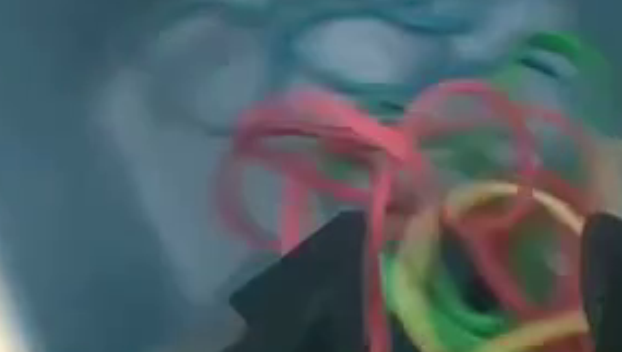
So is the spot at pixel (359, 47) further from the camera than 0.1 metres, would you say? yes
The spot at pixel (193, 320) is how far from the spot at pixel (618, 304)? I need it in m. Close to 0.103 metres.
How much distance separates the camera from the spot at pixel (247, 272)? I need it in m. Approximately 0.167 metres.
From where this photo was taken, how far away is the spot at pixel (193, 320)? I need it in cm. Close to 16.5 centimetres.
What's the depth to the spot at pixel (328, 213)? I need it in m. The depth is 0.159 metres.
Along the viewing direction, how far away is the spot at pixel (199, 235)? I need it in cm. It's about 17.1 centimetres away.
